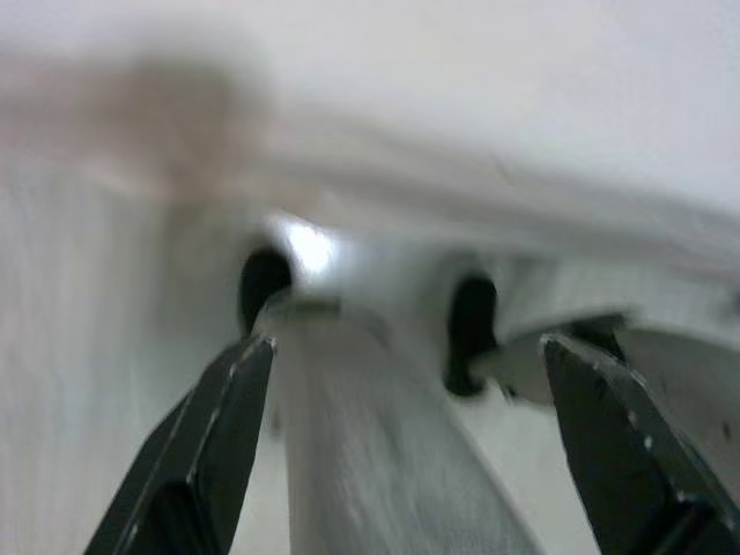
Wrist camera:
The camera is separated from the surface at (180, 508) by 6.8 cm.
